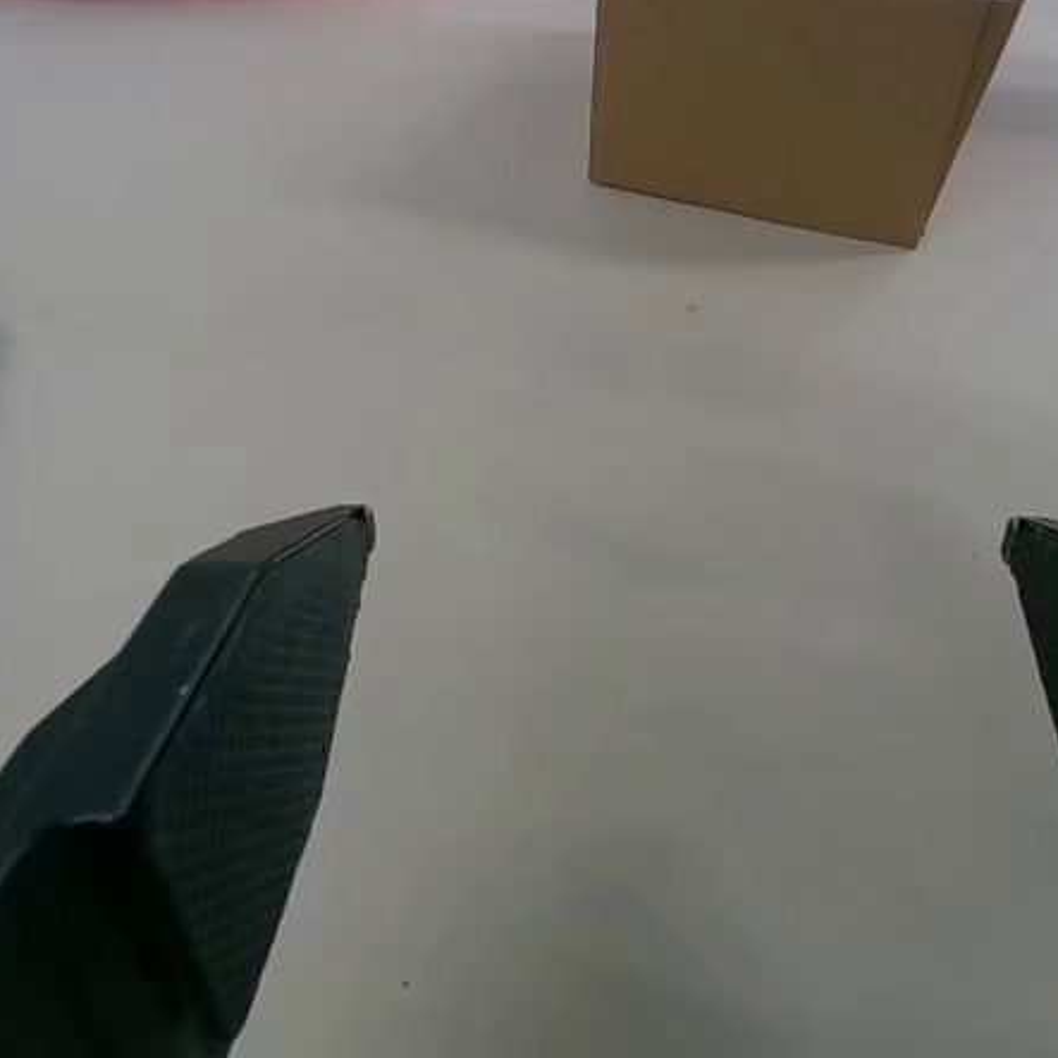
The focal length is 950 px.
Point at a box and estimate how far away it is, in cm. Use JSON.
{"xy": [796, 60], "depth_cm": 20.9}
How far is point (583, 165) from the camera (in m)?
0.257
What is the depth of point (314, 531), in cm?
8.6
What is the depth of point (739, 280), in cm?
22.3
